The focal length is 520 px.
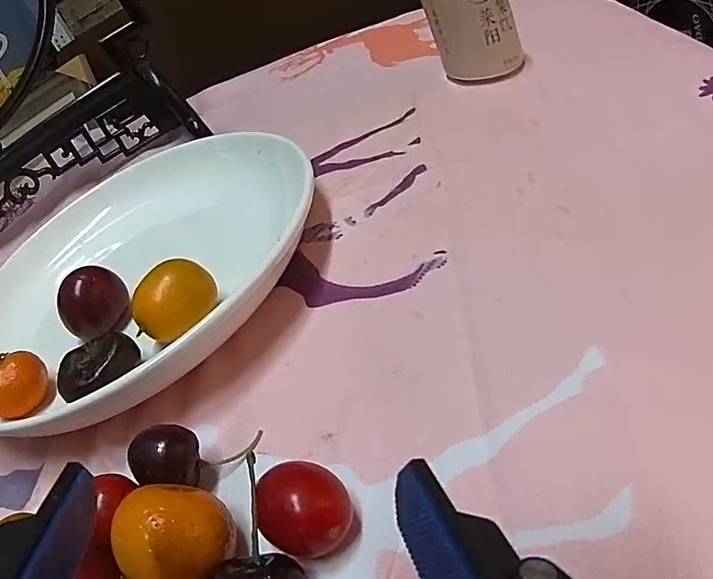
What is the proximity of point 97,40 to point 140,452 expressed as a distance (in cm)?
121.3

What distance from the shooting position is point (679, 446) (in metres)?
0.132

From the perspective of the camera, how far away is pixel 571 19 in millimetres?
400

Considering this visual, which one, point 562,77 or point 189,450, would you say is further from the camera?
point 562,77

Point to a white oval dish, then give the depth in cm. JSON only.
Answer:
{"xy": [249, 189], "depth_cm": 32.4}

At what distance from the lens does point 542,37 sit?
1.274 ft

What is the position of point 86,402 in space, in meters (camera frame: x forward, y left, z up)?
(0.178, 0.103, -0.043)

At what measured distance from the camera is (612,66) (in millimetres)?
311

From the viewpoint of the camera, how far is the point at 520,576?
75 millimetres

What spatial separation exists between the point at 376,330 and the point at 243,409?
0.206ft

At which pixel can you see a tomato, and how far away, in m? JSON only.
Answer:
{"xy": [304, 509], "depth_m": 0.138}

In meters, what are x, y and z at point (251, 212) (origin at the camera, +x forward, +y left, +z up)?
(0.308, 0.062, 0.046)

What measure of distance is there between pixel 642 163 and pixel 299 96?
0.314m

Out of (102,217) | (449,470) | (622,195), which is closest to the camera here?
(449,470)

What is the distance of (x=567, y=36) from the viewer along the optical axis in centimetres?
37.3

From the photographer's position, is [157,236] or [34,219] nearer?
[157,236]

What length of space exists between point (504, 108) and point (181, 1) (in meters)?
0.978

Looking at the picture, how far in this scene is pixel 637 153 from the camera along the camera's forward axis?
0.236 meters

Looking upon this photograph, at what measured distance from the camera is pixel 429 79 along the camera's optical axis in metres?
0.391

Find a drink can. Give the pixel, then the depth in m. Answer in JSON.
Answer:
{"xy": [472, 19], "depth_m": 0.325}
